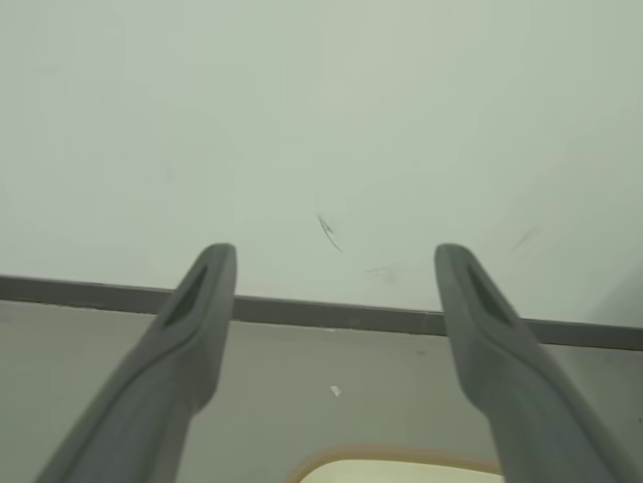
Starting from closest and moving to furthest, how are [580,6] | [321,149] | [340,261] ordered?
[580,6], [321,149], [340,261]

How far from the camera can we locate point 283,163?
1.943 feet

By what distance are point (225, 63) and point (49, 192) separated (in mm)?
293

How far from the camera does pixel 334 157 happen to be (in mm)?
582

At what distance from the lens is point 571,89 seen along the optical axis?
0.511 metres

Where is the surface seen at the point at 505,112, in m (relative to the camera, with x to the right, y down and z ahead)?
(0.201, -0.140, 0.533)

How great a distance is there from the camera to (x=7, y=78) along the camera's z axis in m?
0.547

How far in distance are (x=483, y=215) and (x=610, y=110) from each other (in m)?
0.186

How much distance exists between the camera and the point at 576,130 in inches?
21.25

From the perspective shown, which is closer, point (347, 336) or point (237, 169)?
point (237, 169)

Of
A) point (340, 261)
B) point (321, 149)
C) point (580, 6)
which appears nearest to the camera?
point (580, 6)

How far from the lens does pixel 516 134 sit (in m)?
0.548

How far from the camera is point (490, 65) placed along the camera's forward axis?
19.76 inches

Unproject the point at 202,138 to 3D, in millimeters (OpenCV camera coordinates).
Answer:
(-137, -118, 578)

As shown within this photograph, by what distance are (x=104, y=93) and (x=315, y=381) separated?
431 mm

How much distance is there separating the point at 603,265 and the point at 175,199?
1.842 ft

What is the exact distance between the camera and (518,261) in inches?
26.05

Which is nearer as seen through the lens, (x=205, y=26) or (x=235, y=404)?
(x=205, y=26)

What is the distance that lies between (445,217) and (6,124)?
532 millimetres

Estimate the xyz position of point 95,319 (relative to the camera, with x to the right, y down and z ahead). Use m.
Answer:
(-0.312, 0.108, 0.725)

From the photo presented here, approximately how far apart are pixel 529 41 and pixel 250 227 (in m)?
0.390

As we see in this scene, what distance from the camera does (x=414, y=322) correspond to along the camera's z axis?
0.738 meters
